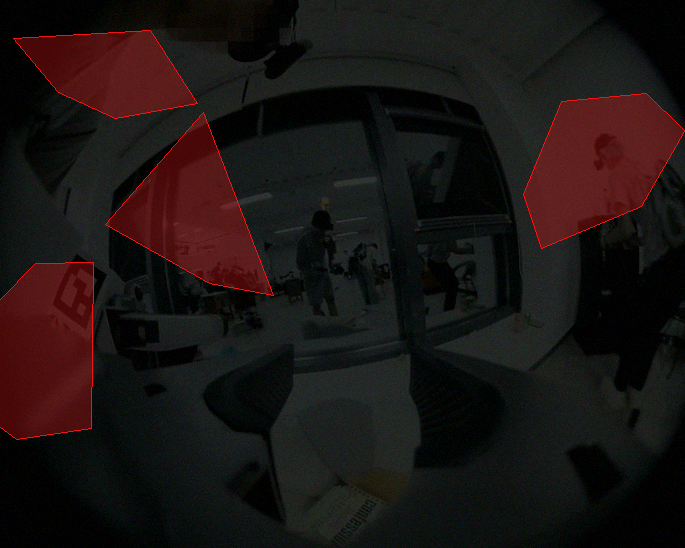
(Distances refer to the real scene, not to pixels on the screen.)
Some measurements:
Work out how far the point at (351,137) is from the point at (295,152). approximately 0.96m
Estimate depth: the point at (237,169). approximately 2.26m
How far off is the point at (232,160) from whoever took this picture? approximately 1.99m
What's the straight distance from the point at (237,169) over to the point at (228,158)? approximately 0.34m
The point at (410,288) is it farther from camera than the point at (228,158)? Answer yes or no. no
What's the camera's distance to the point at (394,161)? approximately 0.66m
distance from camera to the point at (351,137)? approximately 2.17m
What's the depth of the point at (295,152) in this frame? approximately 2.30m
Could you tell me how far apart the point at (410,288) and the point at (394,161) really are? approximately 0.62m
